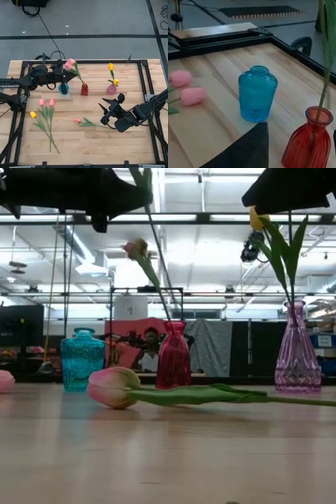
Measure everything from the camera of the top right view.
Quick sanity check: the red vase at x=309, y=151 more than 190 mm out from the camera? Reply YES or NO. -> YES
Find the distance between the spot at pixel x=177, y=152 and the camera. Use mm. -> 365 mm
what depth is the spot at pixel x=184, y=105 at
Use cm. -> 46.0 cm
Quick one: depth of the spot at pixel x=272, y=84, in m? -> 0.406 m
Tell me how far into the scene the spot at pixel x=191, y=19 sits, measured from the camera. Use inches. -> 125.0 in
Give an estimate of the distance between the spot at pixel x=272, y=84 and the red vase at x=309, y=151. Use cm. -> 14.5 cm
